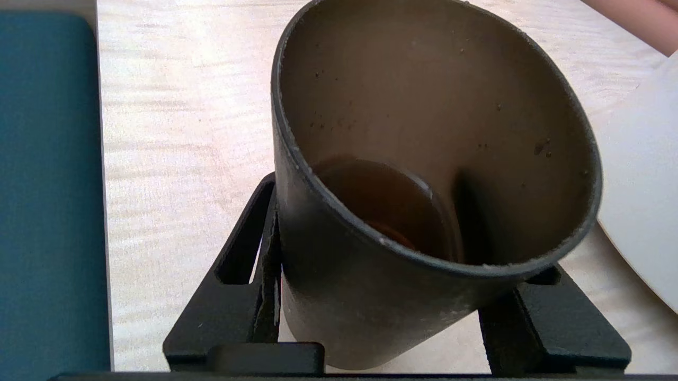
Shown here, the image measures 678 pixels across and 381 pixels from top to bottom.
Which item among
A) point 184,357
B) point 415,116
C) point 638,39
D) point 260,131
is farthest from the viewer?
point 638,39

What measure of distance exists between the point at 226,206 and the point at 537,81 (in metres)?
0.140

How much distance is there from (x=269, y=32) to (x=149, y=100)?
120mm

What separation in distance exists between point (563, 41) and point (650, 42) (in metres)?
0.173

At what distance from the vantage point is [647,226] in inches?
7.25

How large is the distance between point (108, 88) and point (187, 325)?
19.3cm

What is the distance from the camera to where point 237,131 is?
0.203 meters

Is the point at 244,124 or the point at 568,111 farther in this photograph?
the point at 244,124

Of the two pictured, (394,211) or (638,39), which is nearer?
(394,211)

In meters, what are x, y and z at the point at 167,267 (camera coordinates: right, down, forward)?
(-0.072, 0.030, 0.145)

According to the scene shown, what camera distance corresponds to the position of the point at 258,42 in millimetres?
266

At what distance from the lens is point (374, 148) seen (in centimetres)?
11.5

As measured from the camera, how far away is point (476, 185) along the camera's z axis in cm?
10.0

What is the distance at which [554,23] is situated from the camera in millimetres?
412

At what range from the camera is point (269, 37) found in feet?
0.901

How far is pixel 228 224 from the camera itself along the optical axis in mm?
164

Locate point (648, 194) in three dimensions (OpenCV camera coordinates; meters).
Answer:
(0.169, 0.000, 0.189)
